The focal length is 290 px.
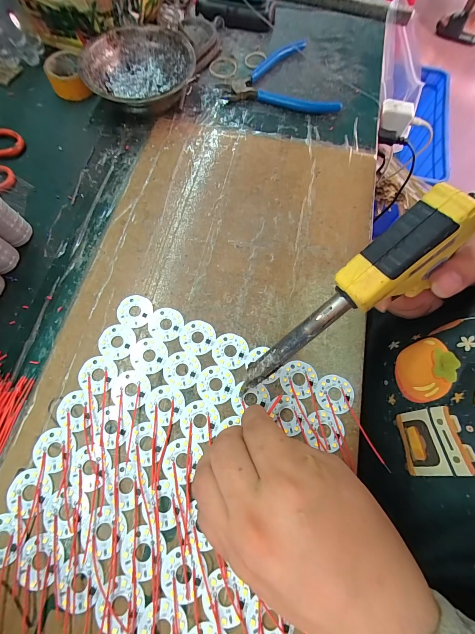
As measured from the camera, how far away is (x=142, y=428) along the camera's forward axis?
219 millimetres

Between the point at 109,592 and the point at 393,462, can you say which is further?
the point at 393,462

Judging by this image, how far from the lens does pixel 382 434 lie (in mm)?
245

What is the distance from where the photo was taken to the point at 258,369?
0.665ft

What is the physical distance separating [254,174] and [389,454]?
30.0 centimetres

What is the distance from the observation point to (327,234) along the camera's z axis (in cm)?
29.6

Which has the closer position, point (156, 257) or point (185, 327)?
point (185, 327)

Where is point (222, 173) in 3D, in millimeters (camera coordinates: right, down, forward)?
(-17, -157, 319)

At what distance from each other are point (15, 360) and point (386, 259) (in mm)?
292

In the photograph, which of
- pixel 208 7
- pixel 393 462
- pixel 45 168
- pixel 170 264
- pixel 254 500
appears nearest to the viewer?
pixel 254 500

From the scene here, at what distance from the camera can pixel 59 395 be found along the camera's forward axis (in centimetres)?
22.6

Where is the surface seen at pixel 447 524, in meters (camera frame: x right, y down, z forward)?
(0.137, 0.136, 0.189)

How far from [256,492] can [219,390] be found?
0.10 metres

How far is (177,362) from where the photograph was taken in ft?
0.79

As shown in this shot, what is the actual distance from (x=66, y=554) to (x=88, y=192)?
32.1 cm

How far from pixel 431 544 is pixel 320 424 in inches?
3.88

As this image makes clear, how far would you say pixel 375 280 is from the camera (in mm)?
172

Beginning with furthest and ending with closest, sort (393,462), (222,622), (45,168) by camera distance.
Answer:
(45,168) > (393,462) > (222,622)

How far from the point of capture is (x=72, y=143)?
333 mm

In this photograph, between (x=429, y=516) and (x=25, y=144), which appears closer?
(x=429, y=516)

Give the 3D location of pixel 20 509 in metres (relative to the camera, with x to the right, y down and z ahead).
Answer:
(-0.153, 0.136, 0.195)

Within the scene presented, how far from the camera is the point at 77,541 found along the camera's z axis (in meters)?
0.19

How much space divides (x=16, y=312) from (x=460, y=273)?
13.85 inches
